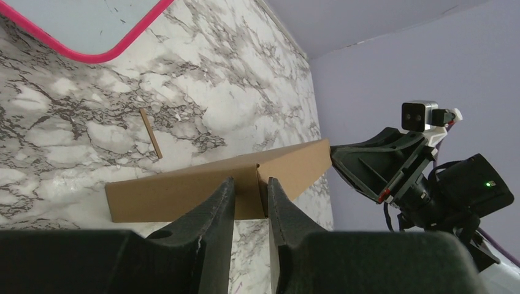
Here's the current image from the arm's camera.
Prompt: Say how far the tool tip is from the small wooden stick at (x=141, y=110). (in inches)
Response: 5.7 inches

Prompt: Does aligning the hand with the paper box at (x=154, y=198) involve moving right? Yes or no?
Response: no

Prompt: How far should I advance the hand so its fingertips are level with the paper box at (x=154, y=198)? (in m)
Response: 0.009 meters

